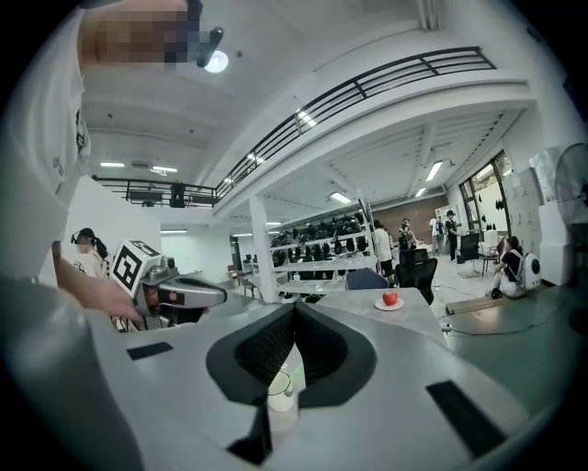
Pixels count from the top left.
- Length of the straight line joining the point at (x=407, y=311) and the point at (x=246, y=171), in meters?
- 4.126 meters
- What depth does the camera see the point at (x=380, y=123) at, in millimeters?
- 1304 millimeters
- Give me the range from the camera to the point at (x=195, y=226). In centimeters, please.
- 412.4 centimeters
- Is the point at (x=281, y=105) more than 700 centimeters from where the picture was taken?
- no
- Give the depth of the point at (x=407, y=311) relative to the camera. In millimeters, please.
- 505 millimeters
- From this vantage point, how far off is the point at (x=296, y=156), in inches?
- 82.7 inches
